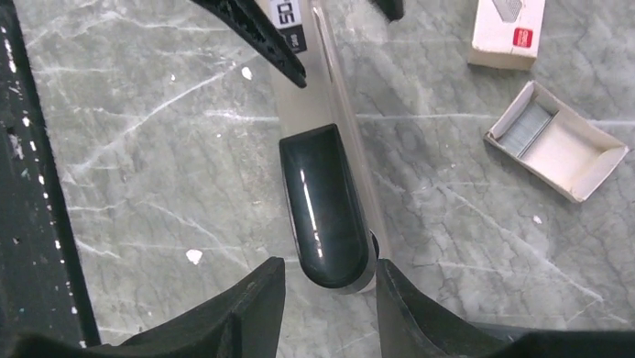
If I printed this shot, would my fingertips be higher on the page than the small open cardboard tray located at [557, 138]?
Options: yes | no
no
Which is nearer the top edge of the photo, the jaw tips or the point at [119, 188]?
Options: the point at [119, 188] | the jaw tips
the point at [119, 188]
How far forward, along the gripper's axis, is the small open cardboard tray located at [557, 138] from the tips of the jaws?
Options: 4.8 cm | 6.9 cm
6.9 cm
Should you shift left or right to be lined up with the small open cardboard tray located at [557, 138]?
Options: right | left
right
